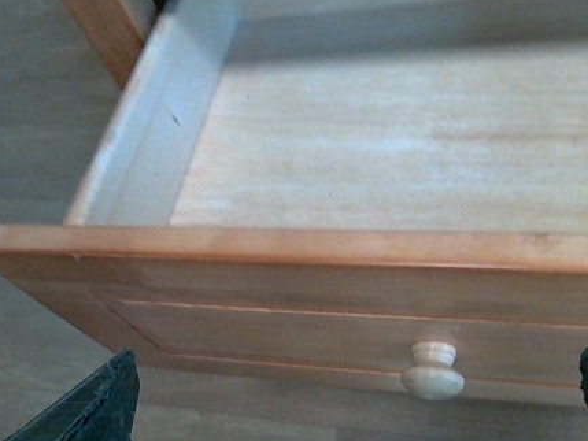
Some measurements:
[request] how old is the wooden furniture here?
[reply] Can't tell its age from a photo.
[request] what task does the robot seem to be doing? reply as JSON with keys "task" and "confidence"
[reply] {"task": "opening or closing a wooden drawer", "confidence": "medium"}
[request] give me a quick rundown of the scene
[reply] A light wooden drawer is pulled open, seen from above, and the visible part of its inside looks empty. Its front panel has a pale round knob, with a greyish floor below. Dark gripper tips poke in at the lower left and right edges.
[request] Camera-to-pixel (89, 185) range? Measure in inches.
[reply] around 10.5 inches
